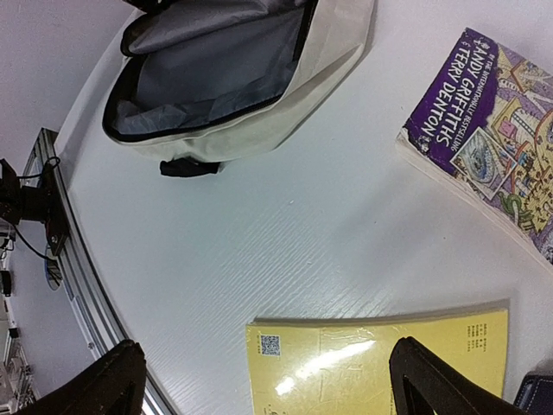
From the camera, how far is the point at [486, 34]? I need it in cm. Roughly is fine.
Answer: 19 centimetres.
Quick one: depth of the point at [350, 245]? I need it in cm. Roughly is fine.
Answer: 23 centimetres.
Could you tell me how far apart the point at [500, 382] and the point at [486, 34] really are? I need it in cm. Roughly is fine.
Answer: 29 centimetres.
Say the depth of the point at [270, 40]. I need it in cm. Roughly is fine.
Answer: 27 centimetres.
what is distance of the point at [293, 77] to the camera
I need it in cm. Roughly is fine.
Answer: 21 centimetres.
Depth to the point at [174, 170], please. I need it in cm. Roughly is fine.
Answer: 30 centimetres.
Work out how far the point at [500, 382] is from the camera's viewpoint. I need it in cm. Roughly is fine.
Answer: 15 centimetres.
I want to know how far the point at [197, 65] is from the camera. I need it in cm. Roughly is fine.
Answer: 31 centimetres.
